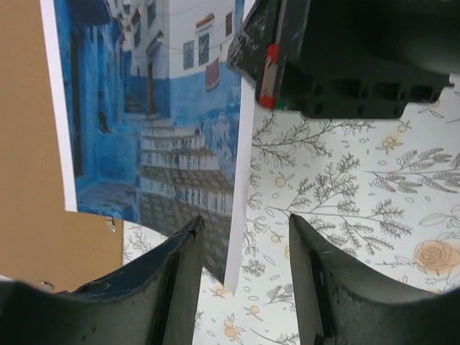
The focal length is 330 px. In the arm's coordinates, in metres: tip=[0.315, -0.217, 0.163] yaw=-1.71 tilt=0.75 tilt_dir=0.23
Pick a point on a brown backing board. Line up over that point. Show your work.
Brown backing board: pixel (31, 241)
Spot straight below the gripper: (301, 176)
Offset right in the picture: about -0.338 m
Offset up in the picture: about -0.101 m
Picture right, in the arm's axes = (cos(yaw), sin(yaw)) = (cos(-1.71), sin(-1.71)) = (-0.139, -0.990)
Picture up, in the arm's axes = (-sin(yaw), cos(yaw)) = (0.990, -0.139)
Move = offset right * picture right + offset up * picture up = -0.338 * (-0.139, -0.990) + (-0.101) * (0.990, -0.139) = (-0.053, 0.349) m
Target = tip + move = (0.315, -0.217) + (-0.053, 0.349) = (0.262, 0.132) m
Length of the move = sqrt((-0.053)^2 + 0.349^2) = 0.353 m
Lined up before moving (within 0.02 m)? 0.353 >= 0.02, so no
